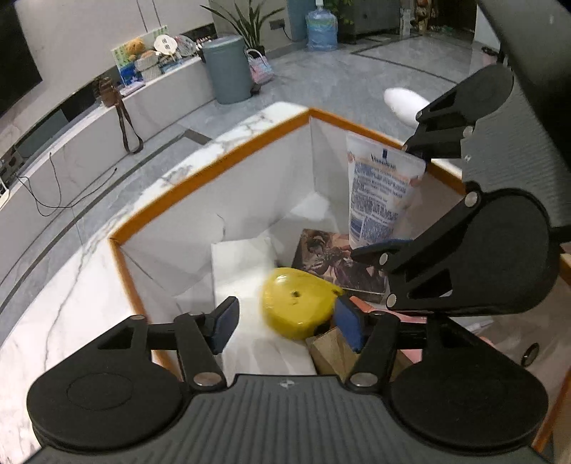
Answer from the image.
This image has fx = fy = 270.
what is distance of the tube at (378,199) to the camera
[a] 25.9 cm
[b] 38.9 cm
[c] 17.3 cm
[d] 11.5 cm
c
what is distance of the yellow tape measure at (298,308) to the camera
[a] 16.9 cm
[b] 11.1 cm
a
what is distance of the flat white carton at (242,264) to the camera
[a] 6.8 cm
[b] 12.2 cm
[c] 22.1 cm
c
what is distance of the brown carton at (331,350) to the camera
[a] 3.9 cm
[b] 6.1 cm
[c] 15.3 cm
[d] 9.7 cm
c
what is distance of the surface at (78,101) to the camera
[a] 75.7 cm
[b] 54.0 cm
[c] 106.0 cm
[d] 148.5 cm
c
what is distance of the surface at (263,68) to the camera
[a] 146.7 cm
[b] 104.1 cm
a
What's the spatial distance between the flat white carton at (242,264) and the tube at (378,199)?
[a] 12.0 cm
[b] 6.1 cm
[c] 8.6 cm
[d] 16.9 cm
a
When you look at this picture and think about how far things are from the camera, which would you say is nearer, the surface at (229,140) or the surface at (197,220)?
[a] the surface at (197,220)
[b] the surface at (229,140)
a
